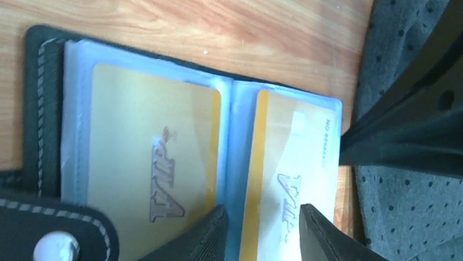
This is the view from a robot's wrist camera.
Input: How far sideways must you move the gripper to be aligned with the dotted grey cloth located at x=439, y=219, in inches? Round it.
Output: That's 6in right.
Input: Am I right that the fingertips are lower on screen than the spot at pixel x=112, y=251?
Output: No.
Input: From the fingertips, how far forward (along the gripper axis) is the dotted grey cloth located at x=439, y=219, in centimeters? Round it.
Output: Around 8cm forward.
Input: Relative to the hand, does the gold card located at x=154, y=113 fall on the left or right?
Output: Pretty sure it's left.
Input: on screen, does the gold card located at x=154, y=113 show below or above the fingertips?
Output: In the image, the gold card located at x=154, y=113 is above the fingertips.
